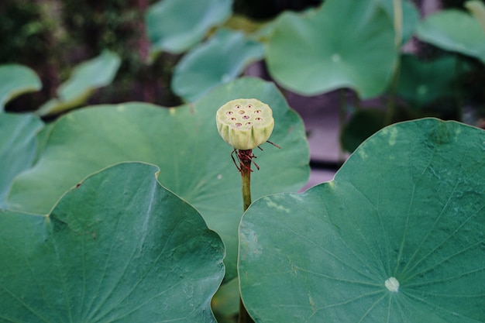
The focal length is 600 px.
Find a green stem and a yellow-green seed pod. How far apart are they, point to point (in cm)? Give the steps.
Green stem: at (245, 179), depth ≈ 65.9 cm
Yellow-green seed pod: at (245, 123), depth ≈ 62.9 cm
Difference in the image plane ≈ 5.9 cm
Depth difference = 65.9 - 62.9 = 3.0 cm
Total distance = sqrt(difference in the image plane^2 + depth difference^2) = sqrt(5.9^2 + 3.0^2) = 6.6 cm
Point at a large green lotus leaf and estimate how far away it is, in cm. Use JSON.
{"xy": [172, 152], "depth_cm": 90.6}
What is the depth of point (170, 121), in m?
0.937
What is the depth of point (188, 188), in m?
0.869
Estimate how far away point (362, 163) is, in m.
0.707
